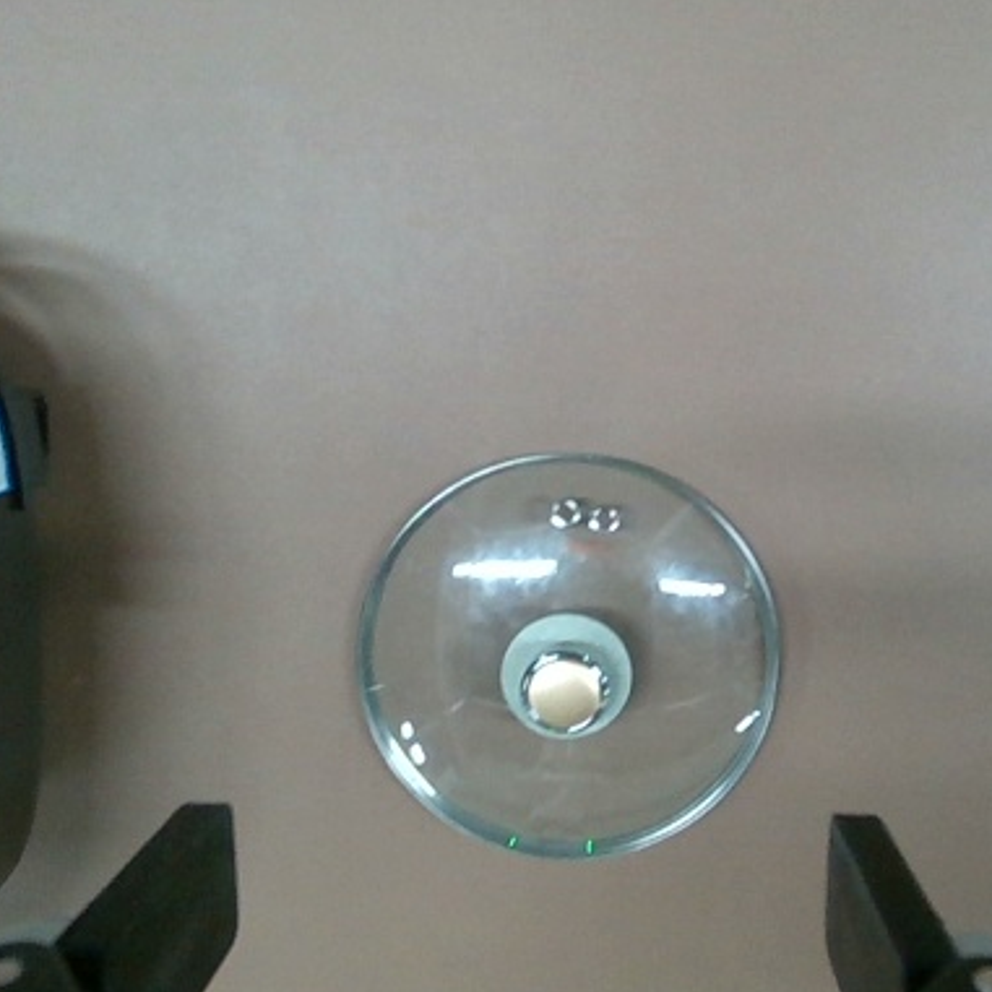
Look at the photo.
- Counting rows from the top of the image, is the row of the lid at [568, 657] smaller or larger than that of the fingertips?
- Smaller.
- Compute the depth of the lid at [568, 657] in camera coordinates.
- About 20.9 inches.
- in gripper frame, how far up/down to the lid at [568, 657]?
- 2.3 inches down.
